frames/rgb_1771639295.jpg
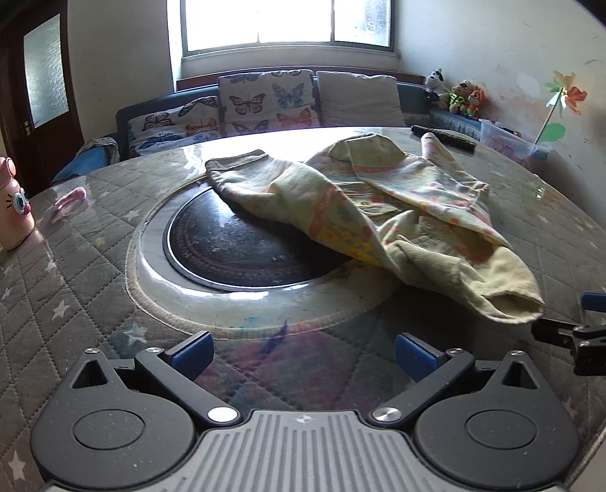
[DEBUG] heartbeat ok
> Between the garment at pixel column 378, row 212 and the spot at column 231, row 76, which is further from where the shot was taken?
the spot at column 231, row 76
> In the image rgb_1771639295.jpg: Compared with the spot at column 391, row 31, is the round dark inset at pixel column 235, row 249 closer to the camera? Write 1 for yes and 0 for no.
1
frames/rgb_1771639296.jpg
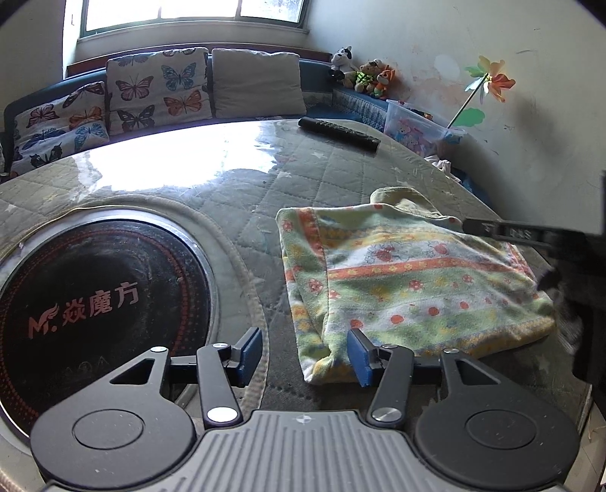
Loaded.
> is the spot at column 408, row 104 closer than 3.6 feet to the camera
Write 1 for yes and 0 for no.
0
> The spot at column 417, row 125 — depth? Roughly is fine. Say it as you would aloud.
four feet
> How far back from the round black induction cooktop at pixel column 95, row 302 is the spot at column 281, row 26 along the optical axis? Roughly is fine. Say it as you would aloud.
six feet
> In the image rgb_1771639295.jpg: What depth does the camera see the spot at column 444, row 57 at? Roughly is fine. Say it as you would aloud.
five feet
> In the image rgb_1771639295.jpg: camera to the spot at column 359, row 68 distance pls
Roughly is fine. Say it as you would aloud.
seven feet
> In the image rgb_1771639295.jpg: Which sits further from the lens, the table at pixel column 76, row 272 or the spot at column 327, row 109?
the spot at column 327, row 109
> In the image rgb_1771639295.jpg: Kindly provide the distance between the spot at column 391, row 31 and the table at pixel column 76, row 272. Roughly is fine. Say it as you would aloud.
eleven feet
